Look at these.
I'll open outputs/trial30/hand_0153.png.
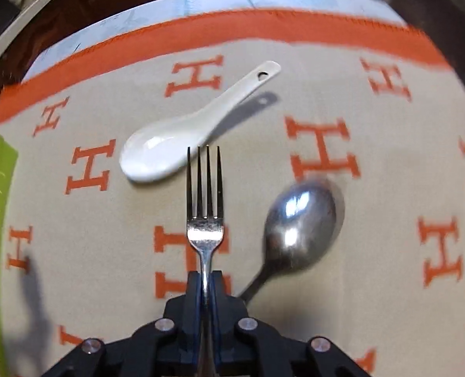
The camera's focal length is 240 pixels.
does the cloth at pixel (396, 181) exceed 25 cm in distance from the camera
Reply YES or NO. NO
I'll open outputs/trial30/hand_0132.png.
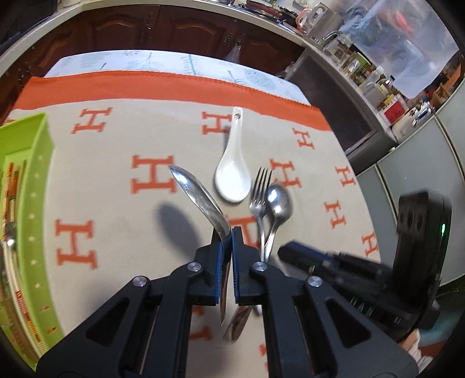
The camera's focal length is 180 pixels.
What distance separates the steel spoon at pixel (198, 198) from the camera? Around 10.6 cm.
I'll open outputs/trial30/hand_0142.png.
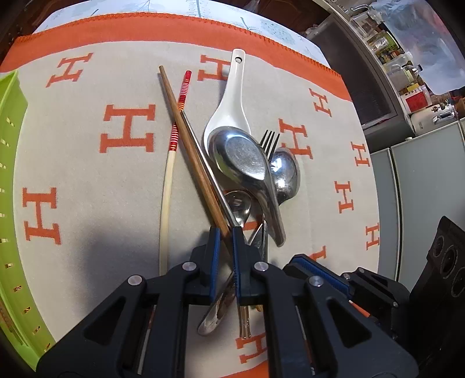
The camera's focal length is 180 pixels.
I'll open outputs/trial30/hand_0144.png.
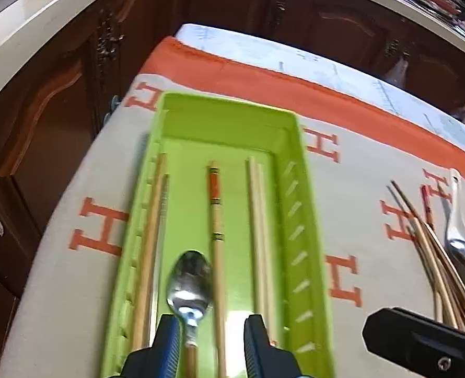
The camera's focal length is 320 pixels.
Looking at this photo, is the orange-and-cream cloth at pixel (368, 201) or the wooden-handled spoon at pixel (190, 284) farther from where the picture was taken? The orange-and-cream cloth is the more distant one.
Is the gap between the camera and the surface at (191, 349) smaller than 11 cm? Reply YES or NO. NO
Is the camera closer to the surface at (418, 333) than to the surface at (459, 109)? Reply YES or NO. YES
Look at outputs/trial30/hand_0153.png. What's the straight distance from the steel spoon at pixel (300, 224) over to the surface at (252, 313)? It comes to 5.4 cm.
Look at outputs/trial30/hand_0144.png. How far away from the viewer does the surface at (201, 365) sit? The depth is 17.0 cm.
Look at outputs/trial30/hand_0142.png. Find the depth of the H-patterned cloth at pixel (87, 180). That's 10.4 cm.
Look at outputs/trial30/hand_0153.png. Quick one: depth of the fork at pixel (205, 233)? I'd say 12.6 cm.
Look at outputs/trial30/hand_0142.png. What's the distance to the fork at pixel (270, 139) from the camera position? I'd say 16.0 cm.
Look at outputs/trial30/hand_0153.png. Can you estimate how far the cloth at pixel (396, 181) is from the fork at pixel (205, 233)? I get 13.2 cm.
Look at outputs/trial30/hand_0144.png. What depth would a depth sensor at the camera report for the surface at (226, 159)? 27.9 cm.
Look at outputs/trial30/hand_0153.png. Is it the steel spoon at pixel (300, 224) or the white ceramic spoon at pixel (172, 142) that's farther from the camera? The white ceramic spoon is deeper.
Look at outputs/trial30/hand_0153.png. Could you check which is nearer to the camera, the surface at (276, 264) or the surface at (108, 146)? That would be the surface at (276, 264).
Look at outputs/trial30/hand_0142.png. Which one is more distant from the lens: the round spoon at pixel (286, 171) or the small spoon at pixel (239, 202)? It's the round spoon.
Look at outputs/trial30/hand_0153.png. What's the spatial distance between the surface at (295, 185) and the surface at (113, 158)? I'd say 13.2 cm.
